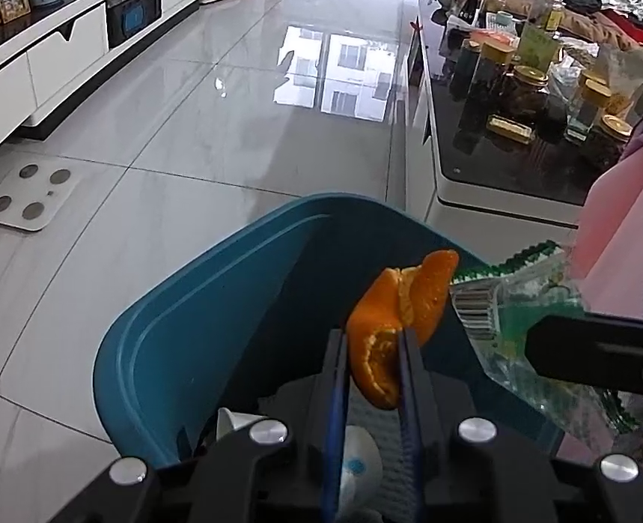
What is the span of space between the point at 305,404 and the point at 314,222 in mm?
186

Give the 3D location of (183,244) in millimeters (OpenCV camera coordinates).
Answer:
(-342, -38, 1110)

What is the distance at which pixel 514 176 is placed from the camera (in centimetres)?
76.8

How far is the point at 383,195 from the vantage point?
1319 millimetres

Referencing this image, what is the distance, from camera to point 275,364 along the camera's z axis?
1.093 feet

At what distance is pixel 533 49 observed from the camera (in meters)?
0.965

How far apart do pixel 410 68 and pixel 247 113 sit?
624 mm

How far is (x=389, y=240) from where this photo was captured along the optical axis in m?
0.272

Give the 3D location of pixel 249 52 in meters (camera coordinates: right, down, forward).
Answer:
(-0.344, -0.930, 1.919)

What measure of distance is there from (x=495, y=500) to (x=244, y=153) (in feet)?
4.614

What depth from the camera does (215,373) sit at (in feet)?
0.943

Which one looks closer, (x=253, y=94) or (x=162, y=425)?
(x=162, y=425)

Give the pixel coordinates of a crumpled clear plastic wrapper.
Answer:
(513, 313)

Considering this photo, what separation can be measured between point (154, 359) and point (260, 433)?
15.3cm

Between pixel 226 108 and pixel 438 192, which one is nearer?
pixel 438 192

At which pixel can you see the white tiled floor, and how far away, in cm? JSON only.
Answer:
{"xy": [150, 193], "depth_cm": 122.2}

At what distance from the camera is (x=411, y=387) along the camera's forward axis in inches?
3.84

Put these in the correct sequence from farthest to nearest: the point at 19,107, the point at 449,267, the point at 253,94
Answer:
1. the point at 253,94
2. the point at 19,107
3. the point at 449,267

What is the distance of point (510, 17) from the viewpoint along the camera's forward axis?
135.9cm

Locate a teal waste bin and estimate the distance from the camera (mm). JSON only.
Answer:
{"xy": [194, 328], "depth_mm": 245}
